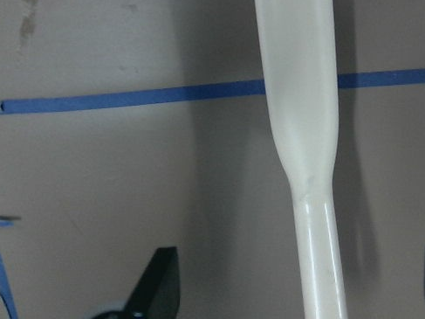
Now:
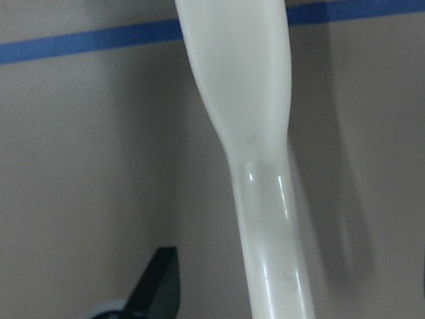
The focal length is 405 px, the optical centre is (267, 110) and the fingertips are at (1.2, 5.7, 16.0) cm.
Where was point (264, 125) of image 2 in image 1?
[319, 170]
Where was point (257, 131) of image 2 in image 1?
[313, 174]
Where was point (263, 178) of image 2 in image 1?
[315, 206]
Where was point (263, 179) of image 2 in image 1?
[315, 206]
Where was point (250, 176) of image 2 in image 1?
[306, 204]
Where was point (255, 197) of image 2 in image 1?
[309, 218]
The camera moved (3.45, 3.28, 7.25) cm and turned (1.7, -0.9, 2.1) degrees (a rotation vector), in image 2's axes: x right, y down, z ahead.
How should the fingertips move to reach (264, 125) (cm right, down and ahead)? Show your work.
Same point in image 1: (319, 170)
Lens distortion: small
With the camera's turn undone = (319, 170) rotated by (-1.7, 0.9, -2.1) degrees = (328, 180)
Disparity in x = 328 - 264 = 64 px
Pixels from centre = 328 - 267 = 61 px
Depth = (focal length × move right - pixels from centre × move ahead) / disparity = (405 × 3.45 - 61 × 7.25) / 64 = (1397.25 - 442.25) / 64 = 955 / 64 = 14.9 cm
Right of the camera = (x - centre x) × depth / focal length = (264 - 267) × 14.9 / 405 = -0.1 cm
Down from the camera = (y - centre y) × depth / focal length = (125 - 110) × 14.9 / 405 = 0.6 cm
Offset = (right, down, depth) - fingertips = (-0.1, 0.6, 14.9) - (1.2, 5.7, 16.0) = (-1.3, -5.1, -1.1) cm
Between the fingers? no
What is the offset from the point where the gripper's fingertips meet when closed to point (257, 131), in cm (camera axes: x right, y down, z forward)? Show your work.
Same point in image 1: (313, 174)
Lens distortion: small
With the camera's turn undone = (313, 174) rotated by (-1.7, 0.9, -2.1) degrees = (322, 185)
Disparity in x = 322 - 257 = 65 px
Pixels from centre = 322 - 267 = 55 px
Depth = (focal length × move right - pixels from centre × move ahead) / disparity = (405 × 3.45 - 55 × 7.25) / 65 = (1397.25 - 398.75) / 65 = 998.5 / 65 = 15.4 cm
Right of the camera = (x - centre x) × depth / focal length = (257 - 267) × 15.4 / 405 = -0.4 cm
Down from the camera = (y - centre y) × depth / focal length = (131 - 110) × 15.4 / 405 = 0.8 cm
Offset = (right, down, depth) - fingertips = (-0.4, 0.8, 15.4) - (1.2, 5.7, 16.0) = (-1.6, -4.9, -0.6) cm
Between the fingers? no
